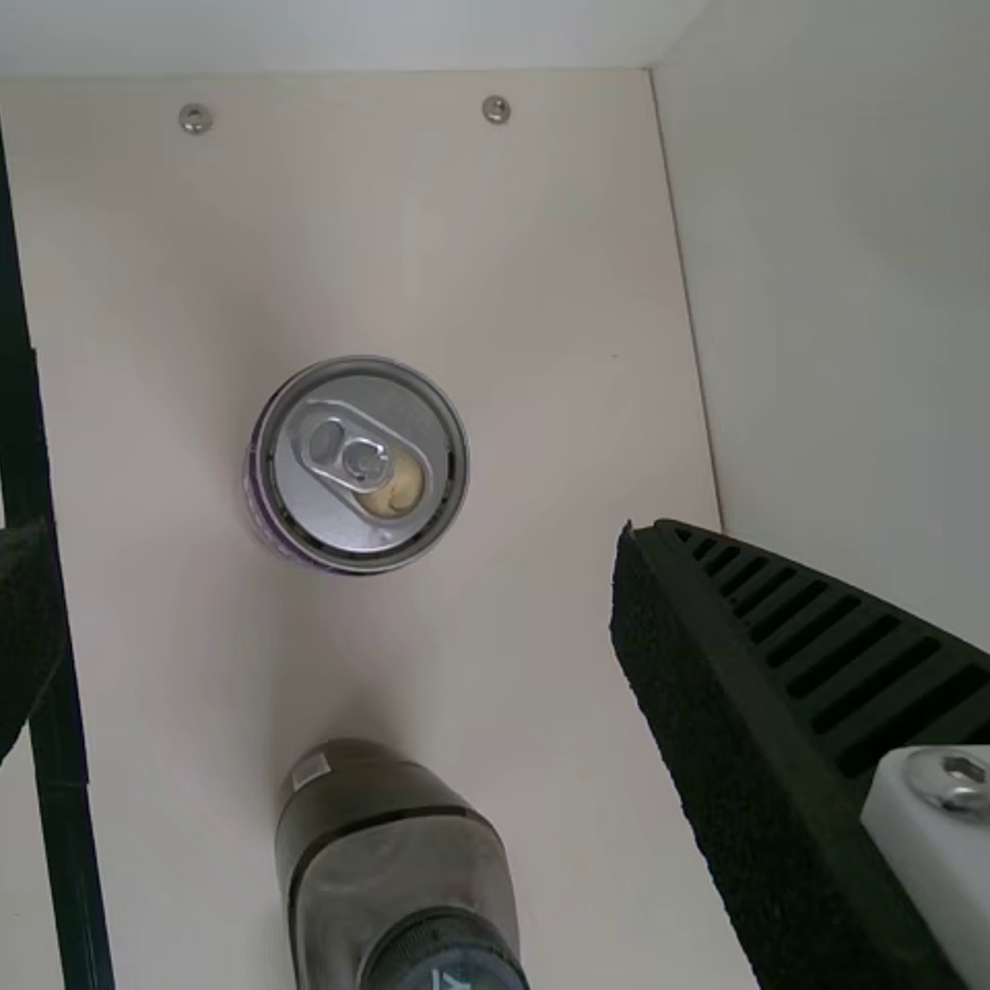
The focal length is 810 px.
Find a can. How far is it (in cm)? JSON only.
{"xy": [355, 475], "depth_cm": 20.4}
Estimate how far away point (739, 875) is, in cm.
7.6
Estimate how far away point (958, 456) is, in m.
0.275
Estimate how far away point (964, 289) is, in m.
0.264
